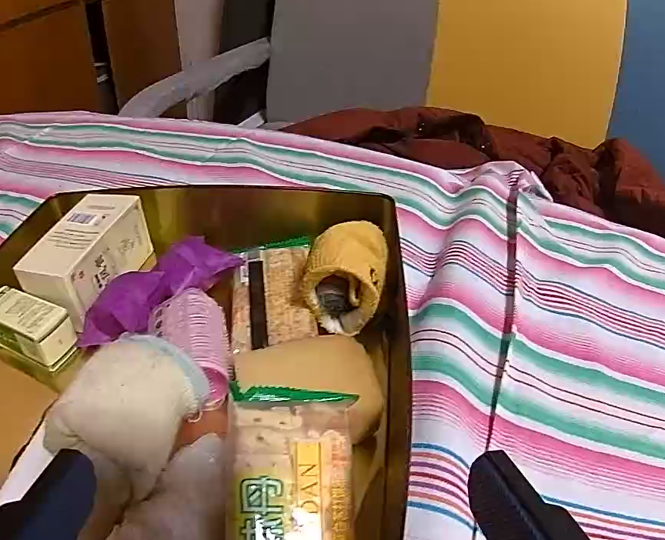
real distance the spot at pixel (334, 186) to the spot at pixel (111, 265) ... 218 millimetres
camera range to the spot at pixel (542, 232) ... 395 millimetres
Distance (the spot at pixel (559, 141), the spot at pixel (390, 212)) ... 658 millimetres
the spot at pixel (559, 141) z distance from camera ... 800 millimetres
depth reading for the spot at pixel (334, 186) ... 440 millimetres
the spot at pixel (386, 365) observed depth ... 252 millimetres
